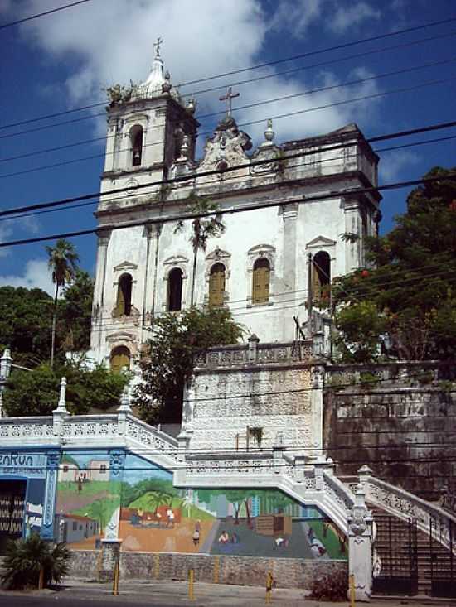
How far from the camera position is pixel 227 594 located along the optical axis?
19828mm

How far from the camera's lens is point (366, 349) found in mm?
28781

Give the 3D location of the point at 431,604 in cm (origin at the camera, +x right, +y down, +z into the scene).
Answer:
(444, 659, 1809)

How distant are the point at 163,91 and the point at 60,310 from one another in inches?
513

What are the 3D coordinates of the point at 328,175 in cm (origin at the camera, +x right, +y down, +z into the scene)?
(447, -571, 3681)

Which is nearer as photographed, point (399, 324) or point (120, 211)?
point (399, 324)

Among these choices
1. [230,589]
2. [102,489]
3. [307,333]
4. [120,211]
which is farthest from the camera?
[120,211]

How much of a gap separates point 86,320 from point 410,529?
27.9 metres

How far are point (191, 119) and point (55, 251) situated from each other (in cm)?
1048

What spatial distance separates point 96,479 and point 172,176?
20049 mm

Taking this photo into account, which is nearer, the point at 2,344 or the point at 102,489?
the point at 102,489

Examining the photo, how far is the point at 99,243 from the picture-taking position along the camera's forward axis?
41906mm

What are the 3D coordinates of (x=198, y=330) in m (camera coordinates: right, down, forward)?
(-1.13, 1.05, 31.78)

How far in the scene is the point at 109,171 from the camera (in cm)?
4306

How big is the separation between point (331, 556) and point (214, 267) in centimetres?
2020

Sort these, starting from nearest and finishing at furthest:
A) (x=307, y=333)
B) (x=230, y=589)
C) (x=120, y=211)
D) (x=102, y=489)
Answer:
1. (x=230, y=589)
2. (x=102, y=489)
3. (x=307, y=333)
4. (x=120, y=211)

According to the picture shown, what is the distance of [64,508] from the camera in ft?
84.2

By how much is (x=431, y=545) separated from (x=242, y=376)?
1047 centimetres

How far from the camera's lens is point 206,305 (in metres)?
38.0

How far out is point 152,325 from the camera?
1510 inches

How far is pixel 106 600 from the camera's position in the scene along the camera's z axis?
1722 cm

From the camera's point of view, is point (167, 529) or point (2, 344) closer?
point (167, 529)

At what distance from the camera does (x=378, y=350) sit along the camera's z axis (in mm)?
29016
